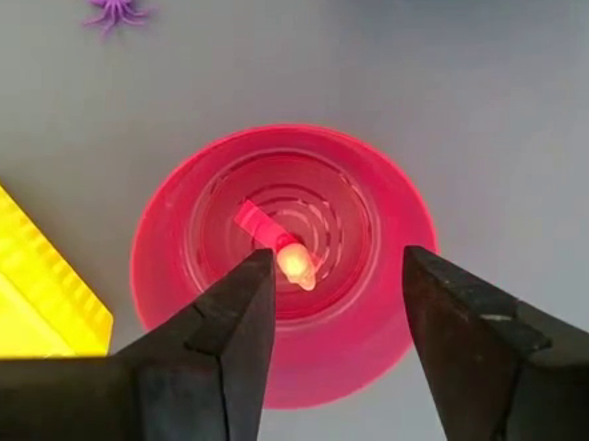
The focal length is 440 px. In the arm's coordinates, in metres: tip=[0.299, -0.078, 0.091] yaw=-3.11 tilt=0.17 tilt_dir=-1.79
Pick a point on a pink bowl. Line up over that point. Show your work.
Pink bowl: pixel (319, 180)
Spot straight below the gripper: (309, 200)
Error right in the image ≈ 0.004 m
Error up in the image ≈ 0.009 m
Image right, in the arm's axes = (cos(yaw), sin(yaw)) = (cos(-3.11), sin(-3.11)) = (-1.000, -0.032)
Image up, in the arm's axes = (-sin(yaw), cos(yaw)) = (0.032, -1.000)
Move = error right · image right + error up · image up = 0.004 · (-1.000, -0.032) + 0.009 · (0.032, -1.000) = (-0.004, -0.009) m
New position = tip + move = (0.299, -0.078) + (-0.004, -0.009) = (0.295, -0.087) m
Length of the move = √((-0.004)² + (-0.009)²) = 0.010 m
Lined up to begin with (within 0.02 m)? 0.010 < 0.02, so yes
